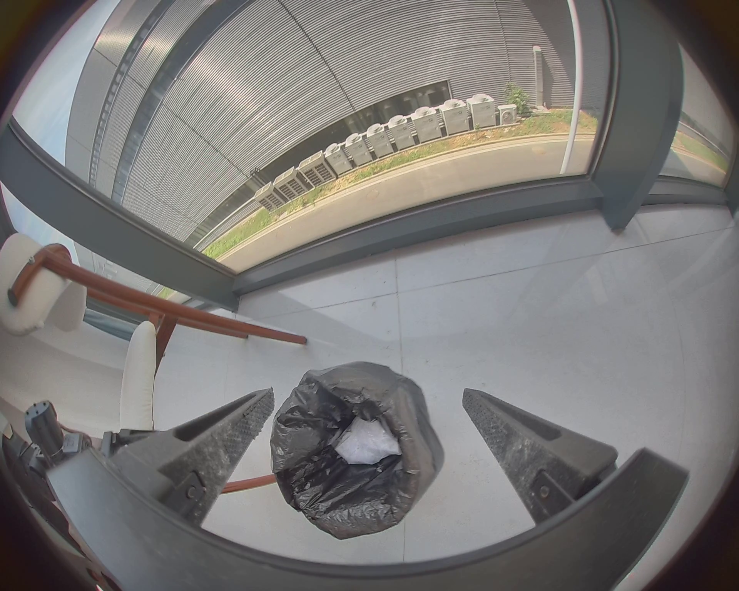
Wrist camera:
**Question:** Please report the distance between the lens and the spot at <291, 444>. Use a full sentence.
**Answer:** Along the camera's viewing axis, the spot at <291, 444> is 0.235 m out.

**Question:** Quick one: depth of the spot at <374, 253>? Use a full sentence.
**Answer:** Looking through the camera, the spot at <374, 253> is about 0.603 m away.

**Question:** Compute the depth of the spot at <293, 291> in camera coordinates. Use a full sentence.
**Answer:** The spot at <293, 291> appears at a camera distance of 0.719 m.

